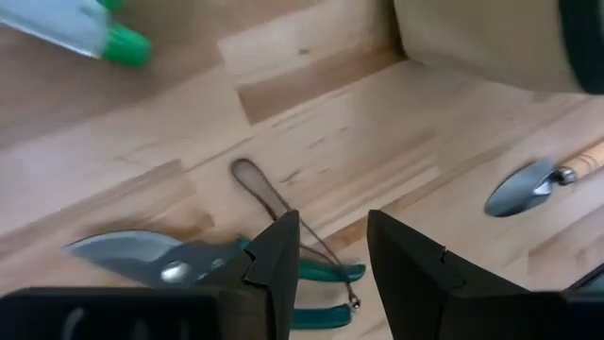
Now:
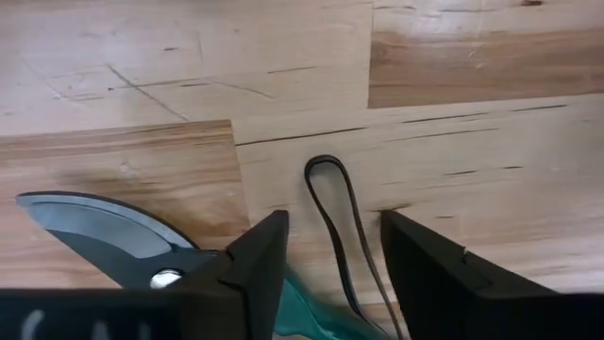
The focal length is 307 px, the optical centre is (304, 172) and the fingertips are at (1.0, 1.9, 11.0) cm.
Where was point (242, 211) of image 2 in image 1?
[204, 211]
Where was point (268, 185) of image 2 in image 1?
[214, 189]
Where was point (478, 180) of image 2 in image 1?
[329, 144]
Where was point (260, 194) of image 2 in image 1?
[213, 196]
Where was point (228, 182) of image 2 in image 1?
[189, 196]
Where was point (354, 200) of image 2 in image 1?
[267, 180]
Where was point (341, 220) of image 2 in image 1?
[267, 195]
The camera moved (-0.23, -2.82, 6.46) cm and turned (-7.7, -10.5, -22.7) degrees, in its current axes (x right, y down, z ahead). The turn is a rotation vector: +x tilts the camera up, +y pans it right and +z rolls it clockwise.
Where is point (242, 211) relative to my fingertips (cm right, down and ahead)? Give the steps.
In image 1: (204, 211)
Lens distortion: small
Without the rotation = (204, 211) rotated by (7.7, 10.5, 22.7) degrees = (263, 141)
Disparity in y = 141 - 211 = -70 px
Pixels from centre = 141 - 172 = -31 px
Depth = (focal length * move down - pixels from centre * move ahead) / disparity = (307 * (-2.82) - (-31) * 6.46) / (-70) = (-865.74 - (-200.26)) / (-70) = -665.48 / (-70) = 9.5 cm
Right of the camera = (x - centre x) * depth / focal length = (242 - 304) * 9.5 / 307 = -1.9 cm
Down from the camera = (y - centre y) * depth / focal length = (211 - 172) * 9.5 / 307 = 1.2 cm
From the fingertips = (right, down, depth) - fingertips = (-1.9, 1.2, 9.5) - (1.0, 1.9, 11.0) = (-2.9, -0.7, -1.5) cm
Would the fingertips close on that exact spot? maybe
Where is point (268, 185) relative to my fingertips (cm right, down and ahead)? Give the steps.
In image 1: (214, 189)
Lens distortion: small
Without the rotation = (214, 189) rotated by (7.7, 10.5, 22.7) degrees = (279, 124)
Disparity in y = 124 - 185 = -61 px
Pixels from centre = 124 - 172 = -48 px
Depth = (focal length * move down - pixels from centre * move ahead) / disparity = (307 * (-2.82) - (-48) * 6.46) / (-61) = (-865.74 - (-310.08)) / (-61) = -555.66 / (-61) = 9.1 cm
Right of the camera = (x - centre x) * depth / focal length = (268 - 304) * 9.1 / 307 = -1.1 cm
Down from the camera = (y - centre y) * depth / focal length = (185 - 172) * 9.1 / 307 = 0.4 cm
From the fingertips = (right, down, depth) - fingertips = (-1.1, 0.4, 9.1) - (1.0, 1.9, 11.0) = (-2.1, -1.5, -1.9) cm
Would the fingertips close on that exact spot? no
